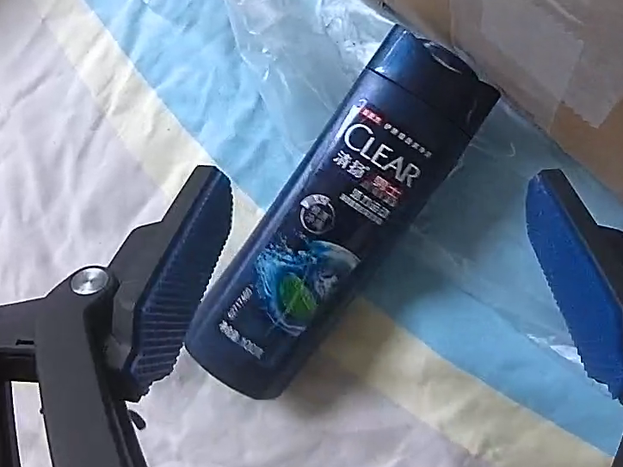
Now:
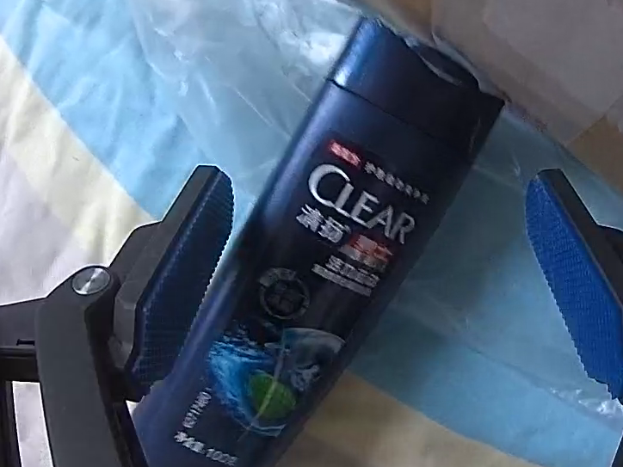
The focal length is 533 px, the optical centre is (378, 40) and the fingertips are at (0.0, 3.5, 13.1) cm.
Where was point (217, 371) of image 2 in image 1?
[261, 271]
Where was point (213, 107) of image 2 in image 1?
[287, 92]
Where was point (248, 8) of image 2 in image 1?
[318, 19]
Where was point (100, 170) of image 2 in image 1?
[188, 139]
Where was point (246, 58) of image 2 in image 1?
[313, 56]
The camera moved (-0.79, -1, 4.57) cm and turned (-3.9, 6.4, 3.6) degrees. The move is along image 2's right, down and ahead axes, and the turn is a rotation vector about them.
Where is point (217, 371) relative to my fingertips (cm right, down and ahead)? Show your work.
In image 1: (261, 271)
Lens distortion: too large to triangulate
Depth by eye ≈ 9.8 cm
Right of the camera ≈ -3.6 cm
Down from the camera ≈ 7.4 cm
From the fingertips = (right, down, depth) - fingertips = (-3.6, 7.4, 9.8) - (0.0, 3.5, 13.1) = (-3.6, 3.9, -3.3) cm
Between the fingers? no
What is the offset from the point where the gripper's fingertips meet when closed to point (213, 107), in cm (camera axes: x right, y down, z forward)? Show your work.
In image 1: (287, 92)
Lens distortion: small
Without the rotation = (287, 92) rotated by (3.9, -6.4, -3.6) degrees = (227, 64)
Parallax in y = 64 - 107 = -43 px
Pixels from centre = 64 - 40 = 24 px
Depth = (focal length * move down - pixels from centre * move ahead) / parallax = (533 * (-1) - 24 * 4.57) / (-43) = (-533 - 109.68) / (-43) = -642.68 / (-43) = 14.9 cm
Right of the camera ≈ -4.8 cm
Down from the camera ≈ 2.0 cm
From the fingertips = (right, down, depth) - fingertips = (-4.8, 2.0, 14.9) - (0.0, 3.5, 13.1) = (-4.8, -1.5, 1.8) cm
Between the fingers? no
